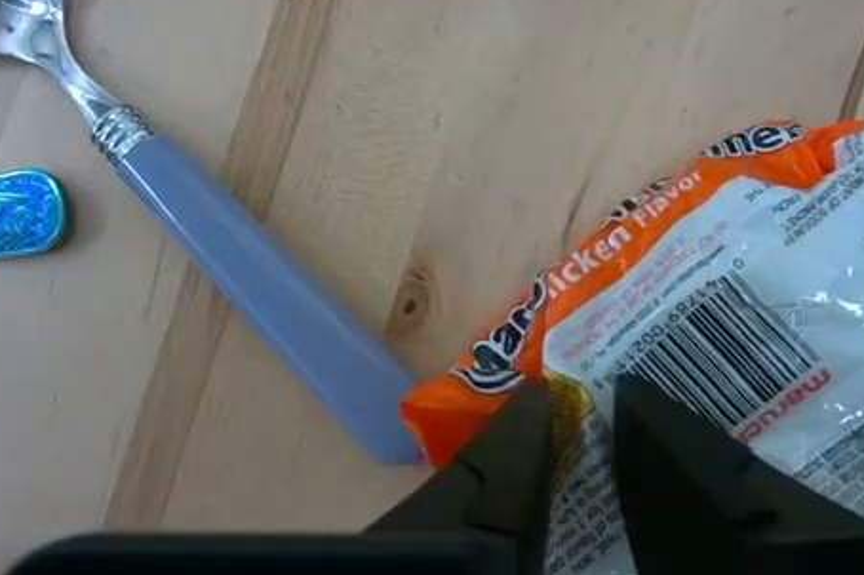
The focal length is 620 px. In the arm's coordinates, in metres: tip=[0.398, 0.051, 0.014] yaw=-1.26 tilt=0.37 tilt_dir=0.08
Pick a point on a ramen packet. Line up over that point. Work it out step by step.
Ramen packet: pixel (805, 343)
Spot straight below the gripper: (582, 401)
Error right in the picture ~ 0.034 m
Error up in the picture ~ 0.011 m
Picture right, in the arm's axes = (cos(yaw), sin(yaw)) = (cos(-1.26), sin(-1.26)) = (0.306, -0.952)
Picture up, in the arm's axes = (-sin(yaw), cos(yaw)) = (0.952, 0.306)
Move = error right * picture right + error up * picture up = 0.034 * (0.306, -0.952) + 0.011 * (0.952, 0.306) = (0.021, -0.029) m
New position = tip + move = (0.398, 0.051) + (0.021, -0.029) = (0.419, 0.022) m
Distance to move = sqrt(0.021**2 + (-0.029)**2) = 0.036 m
Lined up before the move (within 0.02 m)? 0.036 >= 0.02, so no
